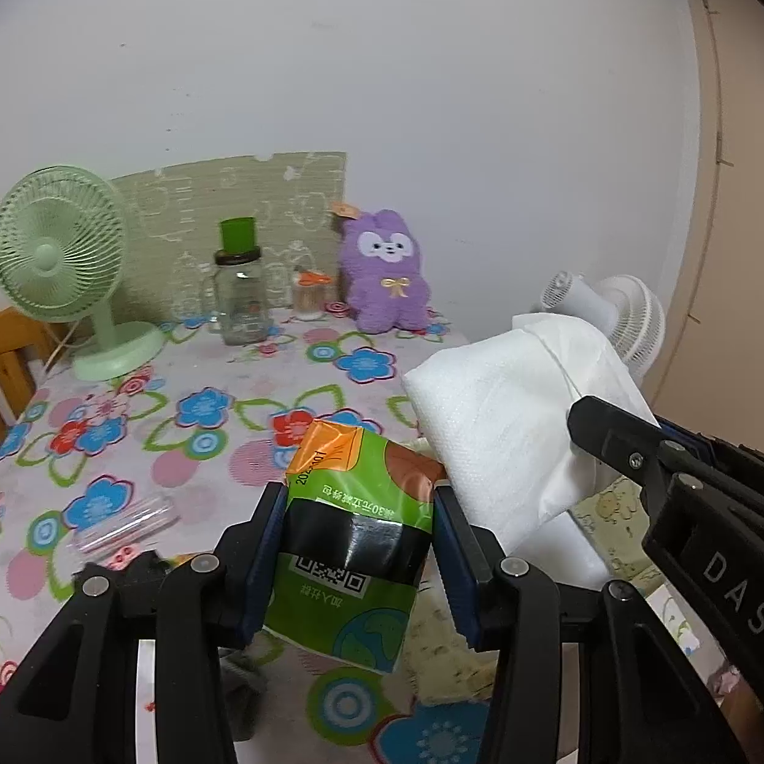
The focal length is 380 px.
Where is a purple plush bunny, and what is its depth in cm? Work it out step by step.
Location: (381, 253)
Edges: (348, 280), (420, 265)
Size in pixels = √((420 - 348)² + (280 - 265)²) = 74 px
Physical size ≈ 12.0 cm
Distance = focal length × physical size / size in pixels = 380 × 12.0 / 74 = 61.6 cm
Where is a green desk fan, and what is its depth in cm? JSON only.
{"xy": [61, 225], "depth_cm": 30.8}
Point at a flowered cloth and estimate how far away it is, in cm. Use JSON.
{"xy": [210, 421], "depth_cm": 40.5}
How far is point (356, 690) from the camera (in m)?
0.189
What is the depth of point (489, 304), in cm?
78.5
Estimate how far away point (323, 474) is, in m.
0.113
